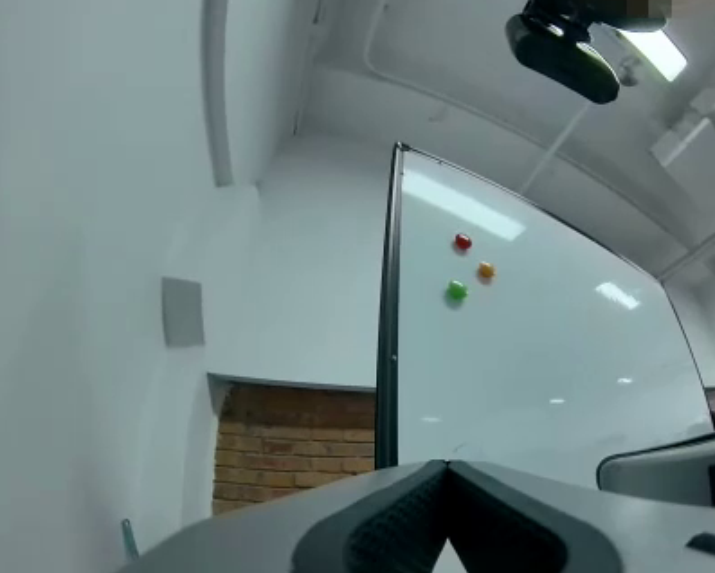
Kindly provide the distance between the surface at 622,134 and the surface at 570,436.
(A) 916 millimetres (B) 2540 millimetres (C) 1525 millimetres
B

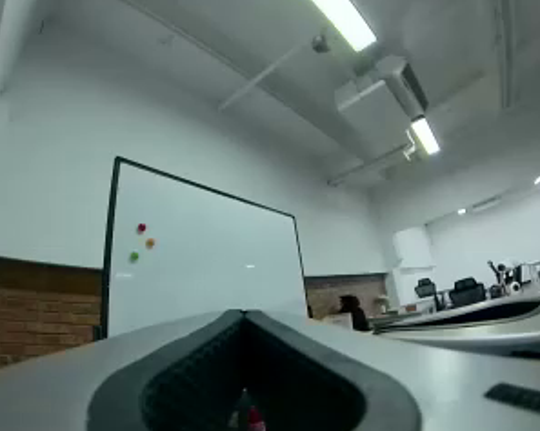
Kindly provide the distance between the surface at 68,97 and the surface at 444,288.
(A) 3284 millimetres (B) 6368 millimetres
B

